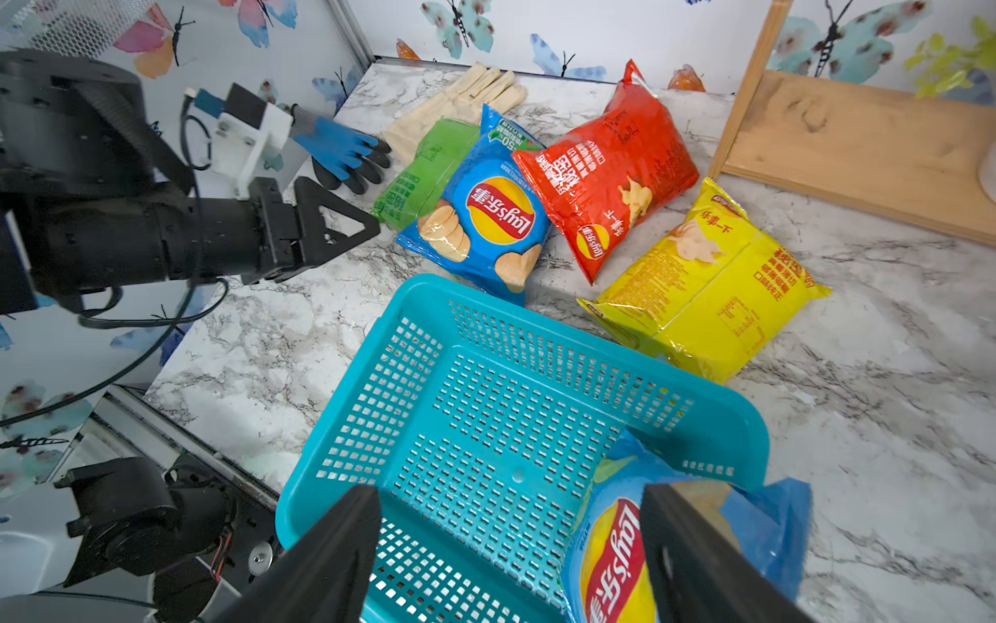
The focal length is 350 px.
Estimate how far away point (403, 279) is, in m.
0.507
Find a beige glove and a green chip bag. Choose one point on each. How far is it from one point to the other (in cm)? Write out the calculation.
Beige glove: at (458, 102), depth: about 62.1 cm
Green chip bag: at (413, 193), depth: about 46.7 cm
Offset across the image: about 20.3 cm
Depth offset = 62.1 - 46.7 = 15.4 cm
Distance = sqrt(offset across the image^2 + depth offset^2) = sqrt(20.3^2 + 15.4^2) = 25.5 cm
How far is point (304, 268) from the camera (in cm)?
27.4
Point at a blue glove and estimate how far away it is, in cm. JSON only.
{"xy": [347, 152], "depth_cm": 60.6}
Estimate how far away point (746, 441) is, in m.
0.260
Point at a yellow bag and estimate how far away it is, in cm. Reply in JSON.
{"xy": [707, 297], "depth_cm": 34.1}
